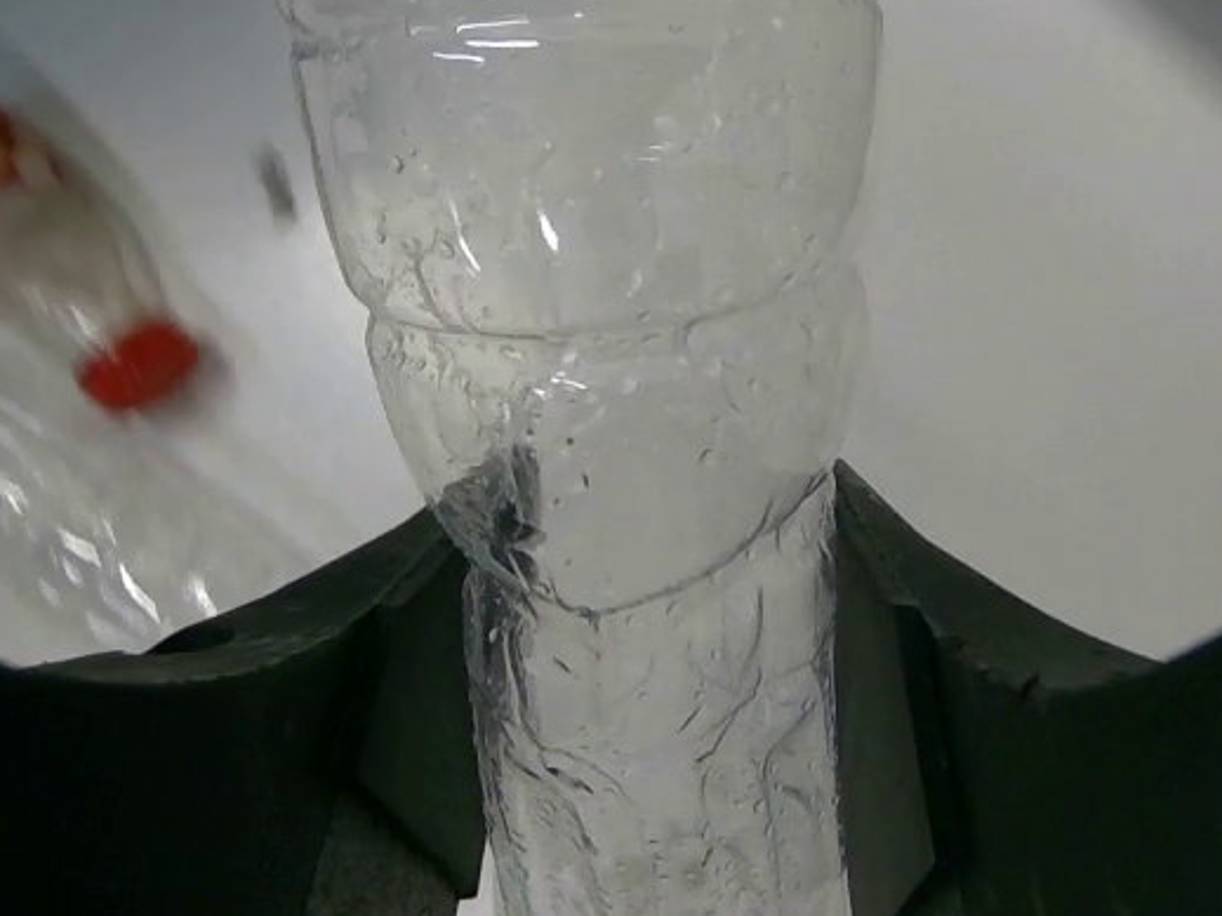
Grasp planning: width of the red cap?
A. 0.01 metres B. 0.05 metres C. 0.03 metres D. 0.11 metres

C

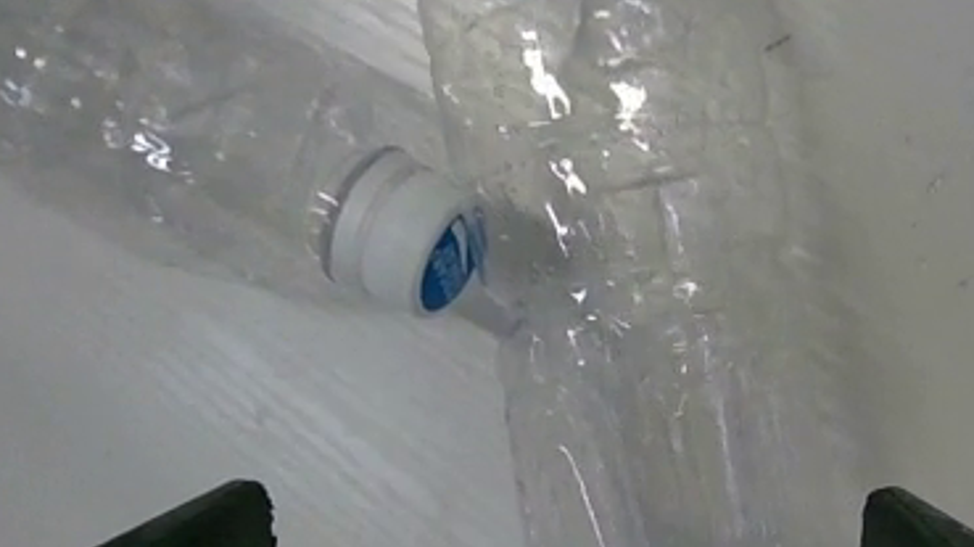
Grasp planning: width of the white cap at (405,239)?
A. 0.01 metres B. 0.06 metres C. 0.03 metres D. 0.02 metres

C

